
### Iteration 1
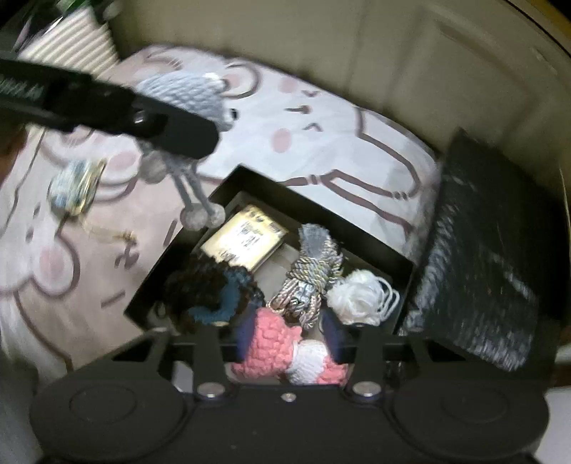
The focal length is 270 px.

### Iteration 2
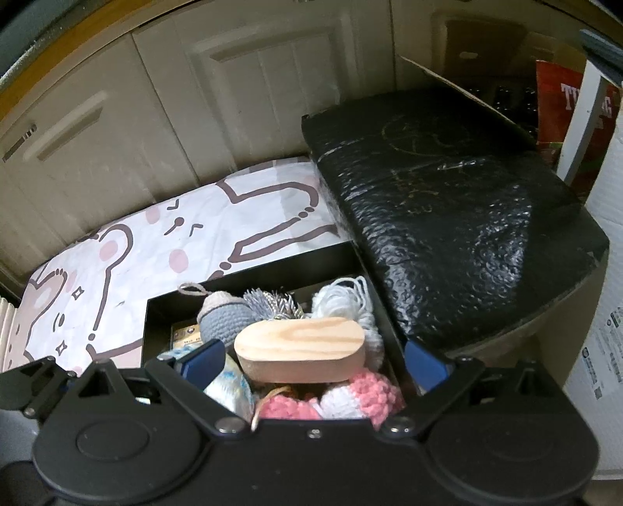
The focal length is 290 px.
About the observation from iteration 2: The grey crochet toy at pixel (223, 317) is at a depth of 0.21 m.
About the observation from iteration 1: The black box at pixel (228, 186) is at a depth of 0.25 m.
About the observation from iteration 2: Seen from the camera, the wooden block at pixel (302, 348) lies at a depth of 0.18 m.
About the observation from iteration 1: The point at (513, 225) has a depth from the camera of 0.24 m.
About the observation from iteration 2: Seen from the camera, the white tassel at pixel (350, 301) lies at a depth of 0.22 m.
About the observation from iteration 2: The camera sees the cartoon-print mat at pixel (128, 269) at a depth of 0.37 m.
